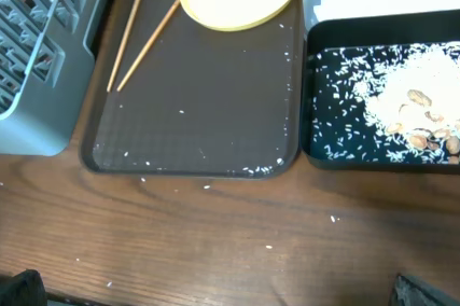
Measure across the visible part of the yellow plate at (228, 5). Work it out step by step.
Physical size: about 15.3 cm
Opposite edges: (182, 7), (284, 7)
Size in pixels = 284 - 182 = 102 px
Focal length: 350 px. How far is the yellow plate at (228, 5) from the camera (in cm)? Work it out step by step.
Distance = focal length * physical size / size in pixels = 350 * 15.3 / 102 = 52.5 cm
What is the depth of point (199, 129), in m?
0.456
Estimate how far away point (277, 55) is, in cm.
46.4
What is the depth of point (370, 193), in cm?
36.8
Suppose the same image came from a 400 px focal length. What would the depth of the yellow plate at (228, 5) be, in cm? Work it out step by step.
Distance = focal length * physical size / size in pixels = 400 * 15.3 / 102 = 60.0 cm
